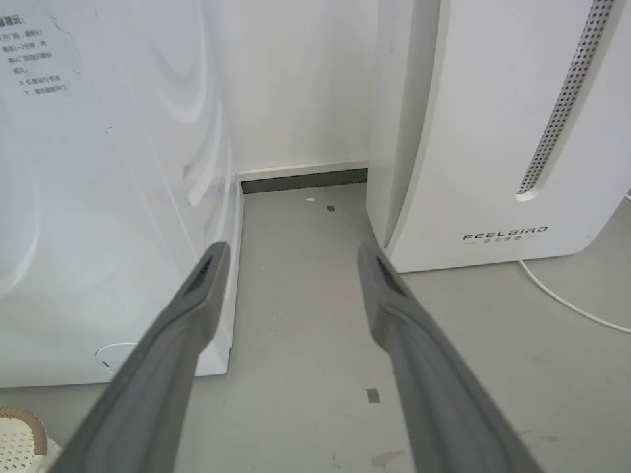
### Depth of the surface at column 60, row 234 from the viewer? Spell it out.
Twenty-seven centimetres

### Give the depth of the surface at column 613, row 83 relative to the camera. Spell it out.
Thirty-nine centimetres

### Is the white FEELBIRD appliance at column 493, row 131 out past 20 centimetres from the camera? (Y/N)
Y

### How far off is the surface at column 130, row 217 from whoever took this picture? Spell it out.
Twenty-seven centimetres

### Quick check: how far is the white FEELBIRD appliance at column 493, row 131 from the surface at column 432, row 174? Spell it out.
Nine centimetres

